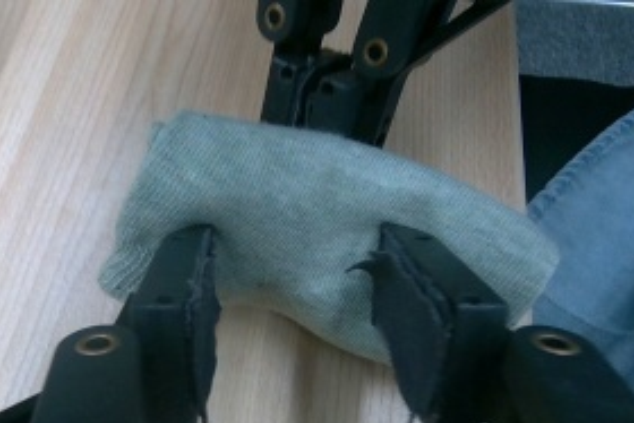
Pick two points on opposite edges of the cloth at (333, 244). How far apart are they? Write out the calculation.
Actual span: about 3.9 cm
Edges: (313, 331), (358, 144)
Span in the image = sqrt((358 - 313)^2 + (331 - 144)^2) = 192 px
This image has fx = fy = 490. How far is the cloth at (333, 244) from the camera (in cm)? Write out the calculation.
Depth = focal length * actual span / span in the image = 490 * 3.9 / 192 = 10.0 cm
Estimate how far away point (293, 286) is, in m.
0.097
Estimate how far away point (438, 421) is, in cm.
7.8
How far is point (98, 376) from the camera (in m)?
0.065
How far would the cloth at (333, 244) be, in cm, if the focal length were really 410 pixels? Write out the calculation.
Depth = focal length * actual span / span in the image = 410 * 3.9 / 192 = 8.3 cm
